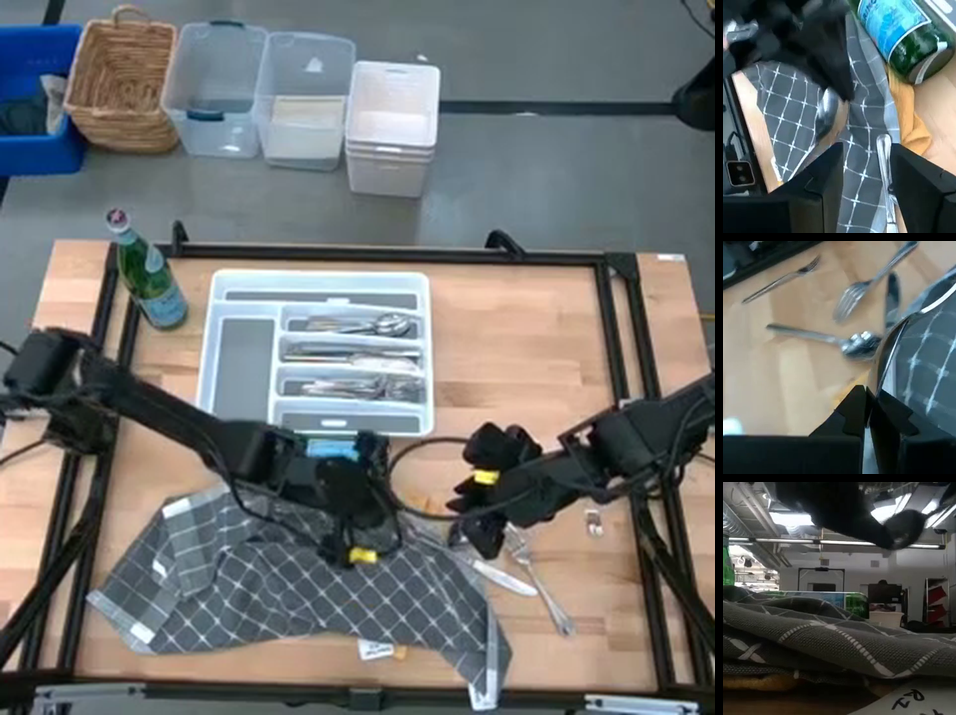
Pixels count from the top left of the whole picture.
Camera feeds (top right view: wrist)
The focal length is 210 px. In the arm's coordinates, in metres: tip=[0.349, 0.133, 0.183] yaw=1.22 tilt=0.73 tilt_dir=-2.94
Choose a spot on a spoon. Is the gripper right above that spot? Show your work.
Spoon: pixel (883, 158)
Going straight down, the gripper lands at: (919, 161)
Error right in the image: about -0.043 m
Error up in the image: about 0.004 m
Image right, in the arm's axes = (cos(yaw), sin(yaw)) = (cos(1.22), sin(1.22)) = (0.344, 0.939)
Image up, in the arm's axes = (-sin(yaw), cos(yaw)) = (-0.939, 0.344)
Move = error right * image right + error up * image up = -0.043 * (0.344, 0.939) + 0.004 * (-0.939, 0.344) = (-0.019, -0.039) m
Goal = tip + move = (0.349, 0.133) + (-0.019, -0.039) = (0.330, 0.094) m
Distance to move = sqrt((-0.019)^2 + (-0.039)^2) = 0.043 m
Lined up (within 0.02 m)? 0.043 >= 0.02, so no
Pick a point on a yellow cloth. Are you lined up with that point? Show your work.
Yellow cloth: pixel (914, 132)
Going straight down, the gripper lands at: (919, 161)
Error right in the image: about -0.001 m
Error up in the image: about 0.037 m
Image right, in the arm's axes = (cos(yaw), sin(yaw)) = (cos(1.22), sin(1.22)) = (0.344, 0.939)
Image up, in the arm's axes = (-sin(yaw), cos(yaw)) = (-0.939, 0.344)
Move = error right * image right + error up * image up = -0.001 * (0.344, 0.939) + 0.037 * (-0.939, 0.344) = (-0.035, 0.012) m
Goal = tip + move = (0.349, 0.133) + (-0.035, 0.012) = (0.314, 0.145) m
Distance to move = sqrt((-0.035)^2 + 0.012^2) = 0.037 m
Lined up (within 0.02 m)? 0.037 >= 0.02, so no
